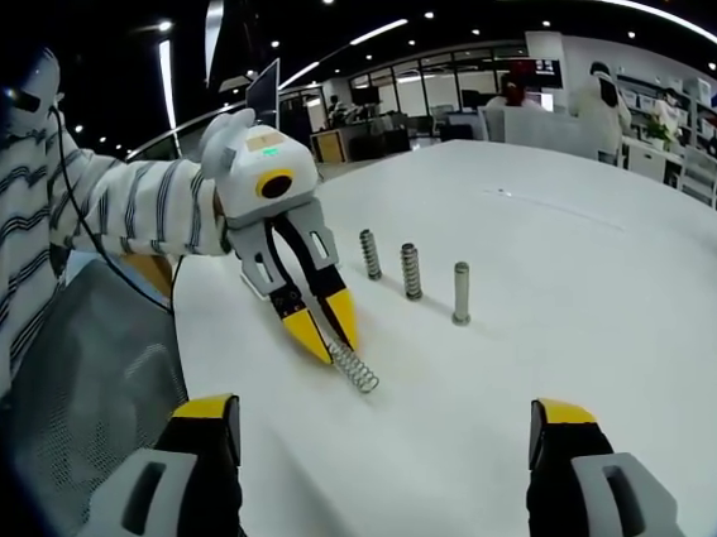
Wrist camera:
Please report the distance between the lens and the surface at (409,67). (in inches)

179.6 in from the camera.

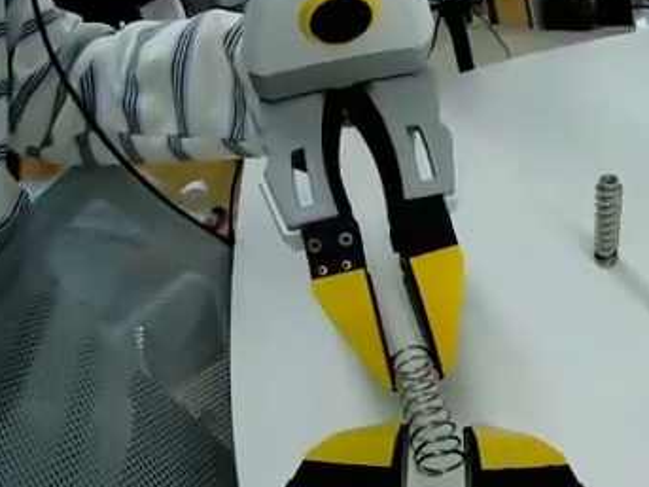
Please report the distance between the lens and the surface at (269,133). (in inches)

6.7 in from the camera.

